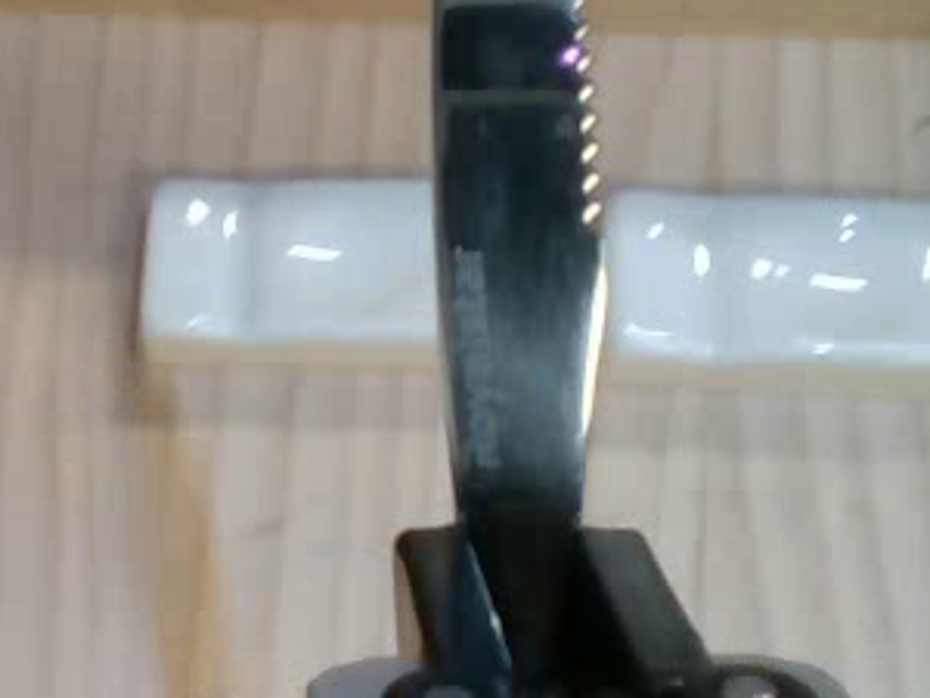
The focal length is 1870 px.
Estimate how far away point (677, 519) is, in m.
0.433
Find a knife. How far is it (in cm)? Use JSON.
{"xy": [516, 125], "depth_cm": 16.3}
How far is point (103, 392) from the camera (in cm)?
45.4
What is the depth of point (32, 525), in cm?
44.7
